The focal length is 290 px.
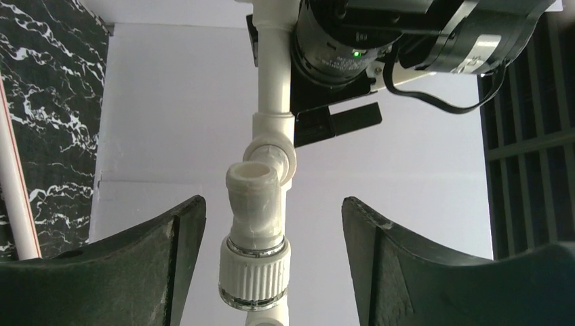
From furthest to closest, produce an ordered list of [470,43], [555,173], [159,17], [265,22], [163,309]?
1. [555,173]
2. [159,17]
3. [265,22]
4. [470,43]
5. [163,309]

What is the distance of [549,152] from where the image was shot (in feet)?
5.737

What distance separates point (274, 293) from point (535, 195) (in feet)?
7.366

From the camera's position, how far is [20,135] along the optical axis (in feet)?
1.460

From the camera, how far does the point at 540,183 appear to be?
1.769 metres

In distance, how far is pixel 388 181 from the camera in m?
0.730

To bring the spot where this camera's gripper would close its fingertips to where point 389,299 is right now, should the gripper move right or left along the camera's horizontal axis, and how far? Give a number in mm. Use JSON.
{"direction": "right", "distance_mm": 36}

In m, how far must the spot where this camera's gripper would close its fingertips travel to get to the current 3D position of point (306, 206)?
0.561

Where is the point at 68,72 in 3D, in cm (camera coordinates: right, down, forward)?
(-41.8, -17.8, 55.3)

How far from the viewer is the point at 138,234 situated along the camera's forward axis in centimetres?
9.1

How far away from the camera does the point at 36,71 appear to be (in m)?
0.473

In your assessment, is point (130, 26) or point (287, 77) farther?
point (130, 26)

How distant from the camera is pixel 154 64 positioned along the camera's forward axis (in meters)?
0.719

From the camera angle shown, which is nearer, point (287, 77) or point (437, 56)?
point (437, 56)

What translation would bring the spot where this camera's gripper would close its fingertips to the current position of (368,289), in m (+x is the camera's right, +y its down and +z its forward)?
(0.036, 0.026, -0.047)

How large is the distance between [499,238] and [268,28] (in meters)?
2.329

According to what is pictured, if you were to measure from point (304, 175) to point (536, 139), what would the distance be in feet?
6.172

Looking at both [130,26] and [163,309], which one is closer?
[163,309]

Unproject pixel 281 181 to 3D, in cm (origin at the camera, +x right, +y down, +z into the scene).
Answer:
(-0.4, 1.0, 19.8)

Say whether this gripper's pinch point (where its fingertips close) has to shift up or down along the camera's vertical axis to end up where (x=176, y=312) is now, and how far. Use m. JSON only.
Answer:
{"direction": "down", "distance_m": 0.037}

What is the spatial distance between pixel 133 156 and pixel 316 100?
0.580 m

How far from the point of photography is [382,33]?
0.482ft

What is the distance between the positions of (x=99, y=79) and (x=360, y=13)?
2.308ft

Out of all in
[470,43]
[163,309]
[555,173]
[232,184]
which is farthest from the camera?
[555,173]

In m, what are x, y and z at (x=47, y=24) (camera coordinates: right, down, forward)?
(-0.410, -0.240, 0.496)

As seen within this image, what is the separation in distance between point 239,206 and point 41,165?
0.525 meters

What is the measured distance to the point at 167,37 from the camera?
28.92 inches
